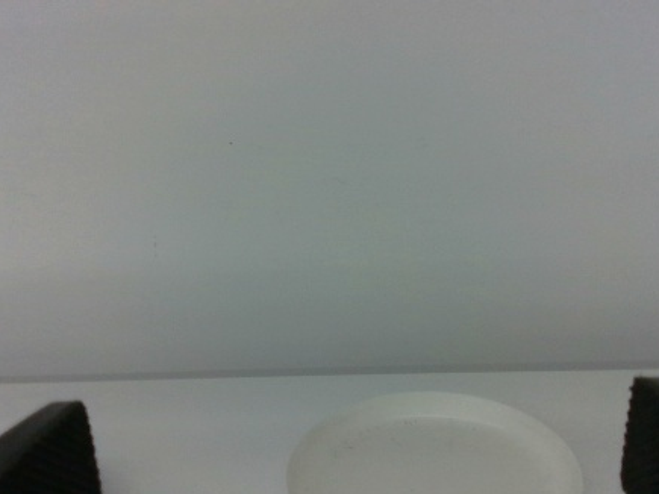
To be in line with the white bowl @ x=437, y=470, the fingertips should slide 6 centimetres to the right.
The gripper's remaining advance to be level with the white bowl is 30 centimetres.
